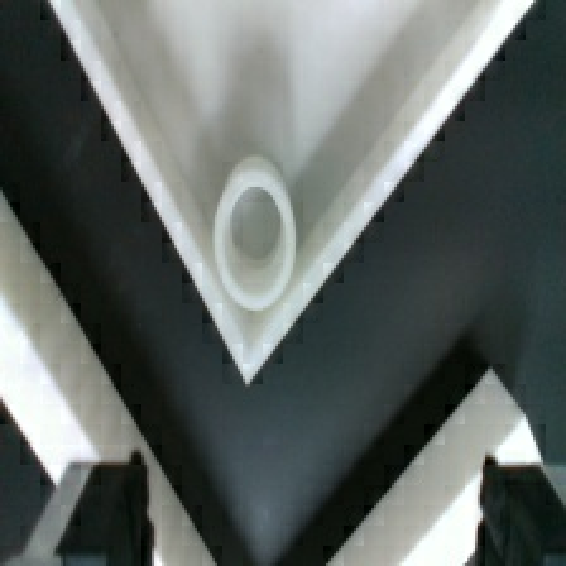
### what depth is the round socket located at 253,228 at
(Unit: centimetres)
18.4 centimetres.

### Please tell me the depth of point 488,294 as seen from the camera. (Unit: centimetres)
19.7 centimetres.

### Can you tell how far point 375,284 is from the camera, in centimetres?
19.3 centimetres.

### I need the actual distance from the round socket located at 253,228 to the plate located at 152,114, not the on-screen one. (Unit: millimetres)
52 millimetres.

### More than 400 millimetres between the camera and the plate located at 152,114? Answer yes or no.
No.

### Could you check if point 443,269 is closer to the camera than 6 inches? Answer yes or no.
No.

